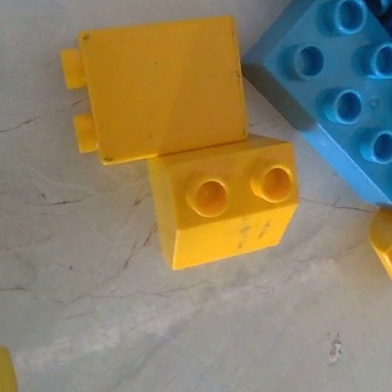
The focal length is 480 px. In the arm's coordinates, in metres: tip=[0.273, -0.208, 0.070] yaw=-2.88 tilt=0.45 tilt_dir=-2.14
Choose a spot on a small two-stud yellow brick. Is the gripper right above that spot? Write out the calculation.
Small two-stud yellow brick: at (224, 201)
Going straight down, the gripper lands at: (159, 282)
Offset right in the image ~ 0.008 m
Offset up in the image ~ 0.029 m
Image right, in the arm's axes = (cos(yaw), sin(yaw)) = (cos(-2.88), sin(-2.88)) = (-0.966, -0.259)
Image up, in the arm's axes = (-sin(yaw), cos(yaw)) = (0.259, -0.966)
Move = offset right * image right + offset up * image up = 0.008 * (-0.966, -0.259) + 0.029 * (0.259, -0.966) = (0.000, -0.030) m
New position = tip + move = (0.273, -0.208) + (0.000, -0.030) = (0.273, -0.238) m
Length of the move = sqrt(0.000**2 + (-0.030)**2) = 0.030 m
Lined up (within 0.02 m)? 0.030 >= 0.02, so no
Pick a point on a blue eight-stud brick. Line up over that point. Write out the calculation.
Blue eight-stud brick: at (359, 96)
Going straight down, the gripper lands at: (159, 282)
Offset right in the image ~ 0.048 m
Offset up in the image ~ 0.052 m
Image right, in the arm's axes = (cos(yaw), sin(yaw)) = (cos(-2.88), sin(-2.88)) = (-0.966, -0.259)
Image up, in the arm's axes = (-sin(yaw), cos(yaw)) = (0.259, -0.966)
Move = offset right * image right + offset up * image up = 0.048 * (-0.966, -0.259) + 0.052 * (0.259, -0.966) = (-0.033, -0.063) m
New position = tip + move = (0.273, -0.208) + (-0.033, -0.063) = (0.240, -0.271) m
Length of the move = sqrt((-0.033)**2 + (-0.063)**2) = 0.071 m
Lined up before moving (within 0.02 m)? 0.071 >= 0.02, so no
